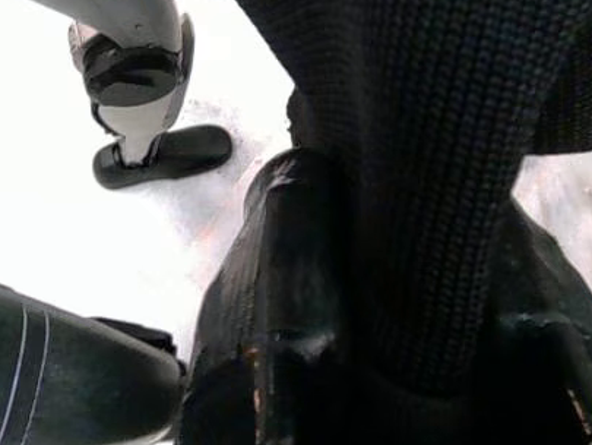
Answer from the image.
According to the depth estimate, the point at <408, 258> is 0.057 metres from the camera.
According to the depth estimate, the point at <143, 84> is 0.454 metres from the camera.
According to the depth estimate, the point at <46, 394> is 0.256 metres from the camera.
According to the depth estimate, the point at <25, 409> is 0.246 metres from the camera.
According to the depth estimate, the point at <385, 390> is 0.063 metres from the camera.
